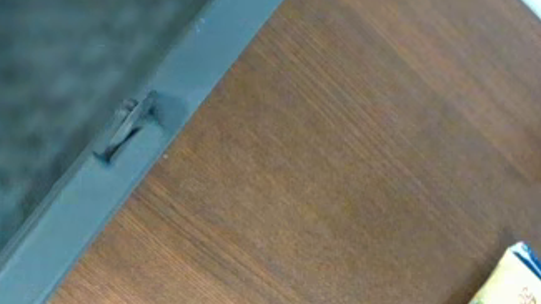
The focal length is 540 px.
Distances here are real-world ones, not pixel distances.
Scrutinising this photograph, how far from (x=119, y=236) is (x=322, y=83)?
22.8 cm

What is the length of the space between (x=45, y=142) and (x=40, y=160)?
1.4cm

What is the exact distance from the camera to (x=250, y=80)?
481 mm

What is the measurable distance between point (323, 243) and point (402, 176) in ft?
0.333

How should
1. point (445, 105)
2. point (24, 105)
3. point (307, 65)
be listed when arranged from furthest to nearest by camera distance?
point (445, 105)
point (307, 65)
point (24, 105)

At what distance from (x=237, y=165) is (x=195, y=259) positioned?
0.088m

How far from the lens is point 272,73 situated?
0.490 meters

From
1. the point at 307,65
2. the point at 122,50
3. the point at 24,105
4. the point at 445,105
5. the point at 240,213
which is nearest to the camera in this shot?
the point at 24,105

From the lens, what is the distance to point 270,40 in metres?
0.497

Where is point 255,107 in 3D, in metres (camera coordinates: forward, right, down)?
(0.478, -0.014, -0.038)

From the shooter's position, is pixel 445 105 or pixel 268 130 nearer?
pixel 268 130

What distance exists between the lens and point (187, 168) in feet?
1.456

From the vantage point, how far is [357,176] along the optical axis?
50.2 centimetres

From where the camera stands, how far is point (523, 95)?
1.940ft

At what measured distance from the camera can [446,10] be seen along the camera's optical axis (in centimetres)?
57.6

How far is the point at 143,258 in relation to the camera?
0.415 metres

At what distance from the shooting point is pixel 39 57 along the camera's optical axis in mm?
389

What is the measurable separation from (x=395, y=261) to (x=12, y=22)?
37.7cm

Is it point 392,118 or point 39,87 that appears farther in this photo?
point 392,118

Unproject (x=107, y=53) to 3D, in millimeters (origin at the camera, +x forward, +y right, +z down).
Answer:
(409, -125, -75)

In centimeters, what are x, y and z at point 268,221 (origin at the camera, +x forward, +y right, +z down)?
(46.1, -0.2, 6.0)

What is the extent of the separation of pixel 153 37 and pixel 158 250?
168mm

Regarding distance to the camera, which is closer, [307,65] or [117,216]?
[117,216]
